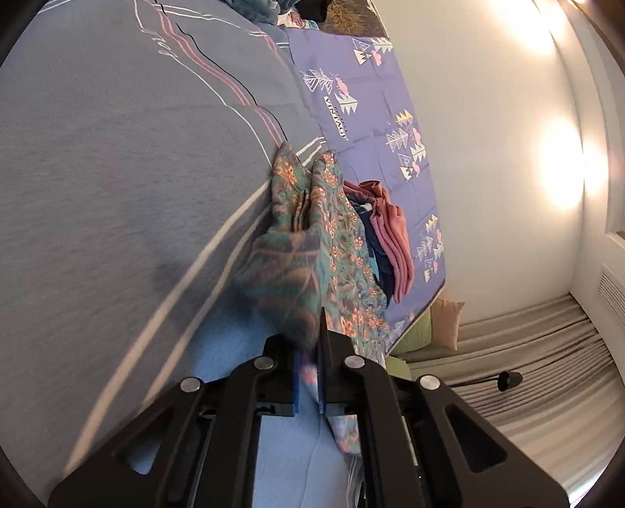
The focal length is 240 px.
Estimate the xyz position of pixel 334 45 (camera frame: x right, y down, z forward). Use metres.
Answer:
(0.092, -0.850, 0.717)

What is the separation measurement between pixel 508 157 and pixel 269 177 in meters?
1.587

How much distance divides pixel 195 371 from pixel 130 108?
0.397 ft

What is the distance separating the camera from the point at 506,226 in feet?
4.010

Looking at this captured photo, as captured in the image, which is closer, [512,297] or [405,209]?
[405,209]

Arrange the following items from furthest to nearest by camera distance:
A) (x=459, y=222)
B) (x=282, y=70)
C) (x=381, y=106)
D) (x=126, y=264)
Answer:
1. (x=459, y=222)
2. (x=381, y=106)
3. (x=282, y=70)
4. (x=126, y=264)

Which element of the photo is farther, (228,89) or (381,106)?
(381,106)

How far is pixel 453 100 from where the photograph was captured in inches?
38.52

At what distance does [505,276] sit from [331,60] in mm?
1745

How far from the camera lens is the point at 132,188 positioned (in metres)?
0.073

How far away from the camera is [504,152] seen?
1.027m

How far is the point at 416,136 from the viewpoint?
1.066 meters

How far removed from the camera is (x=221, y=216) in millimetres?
116

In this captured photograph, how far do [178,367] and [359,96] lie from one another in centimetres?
105.4

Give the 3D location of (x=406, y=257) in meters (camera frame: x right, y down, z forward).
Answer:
(0.178, 0.007, 0.437)

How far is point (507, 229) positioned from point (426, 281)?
2.368 feet

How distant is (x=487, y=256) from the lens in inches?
53.07

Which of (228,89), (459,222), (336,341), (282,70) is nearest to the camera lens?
(336,341)

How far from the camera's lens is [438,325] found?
4.716 feet

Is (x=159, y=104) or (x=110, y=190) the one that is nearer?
(x=110, y=190)

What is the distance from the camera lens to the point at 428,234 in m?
1.236

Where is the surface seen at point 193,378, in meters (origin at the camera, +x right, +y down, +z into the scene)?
(-0.039, 0.041, 0.066)

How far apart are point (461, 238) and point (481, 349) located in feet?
2.735
